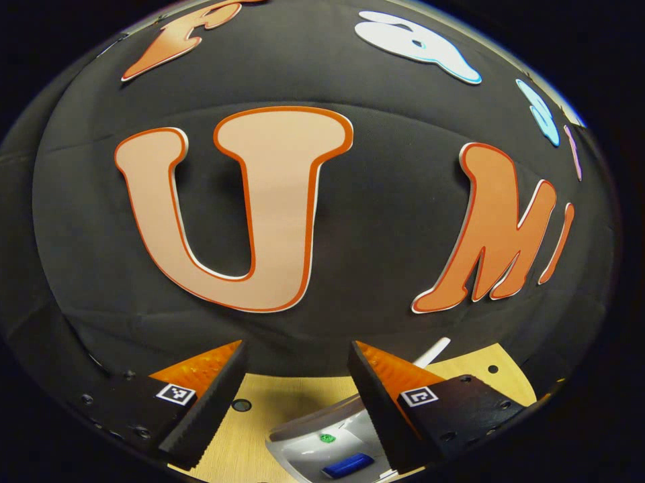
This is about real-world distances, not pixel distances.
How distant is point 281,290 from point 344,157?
0.654ft

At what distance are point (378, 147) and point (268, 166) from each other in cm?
12.2

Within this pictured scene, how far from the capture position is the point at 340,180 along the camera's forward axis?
0.224 metres

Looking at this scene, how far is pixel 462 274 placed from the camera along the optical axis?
0.299 m

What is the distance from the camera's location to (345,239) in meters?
0.253

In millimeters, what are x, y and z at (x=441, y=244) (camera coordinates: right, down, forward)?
(170, 3, 273)

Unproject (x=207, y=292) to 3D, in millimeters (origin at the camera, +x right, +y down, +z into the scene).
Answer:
(-168, 86, 277)

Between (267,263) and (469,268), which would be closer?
(267,263)

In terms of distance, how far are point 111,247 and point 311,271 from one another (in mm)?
334

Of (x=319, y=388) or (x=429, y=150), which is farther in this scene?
(x=319, y=388)

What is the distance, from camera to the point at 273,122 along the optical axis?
0.586ft

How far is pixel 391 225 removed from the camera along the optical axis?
0.253 meters

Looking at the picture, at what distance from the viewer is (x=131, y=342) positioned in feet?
1.020

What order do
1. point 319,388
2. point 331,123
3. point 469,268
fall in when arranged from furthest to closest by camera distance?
point 319,388, point 469,268, point 331,123

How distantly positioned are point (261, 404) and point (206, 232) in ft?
1.763

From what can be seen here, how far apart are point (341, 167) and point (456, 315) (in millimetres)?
393

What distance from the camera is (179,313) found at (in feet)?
0.996

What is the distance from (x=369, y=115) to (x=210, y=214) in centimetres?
22.4

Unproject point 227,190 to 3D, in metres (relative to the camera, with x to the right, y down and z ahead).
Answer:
(-0.105, -0.066, 0.218)

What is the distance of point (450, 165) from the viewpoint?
227 millimetres

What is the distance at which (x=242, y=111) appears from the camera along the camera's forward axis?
0.169 meters

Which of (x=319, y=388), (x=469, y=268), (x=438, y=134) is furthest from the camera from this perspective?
(x=319, y=388)

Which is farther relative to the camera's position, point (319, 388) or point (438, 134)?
point (319, 388)
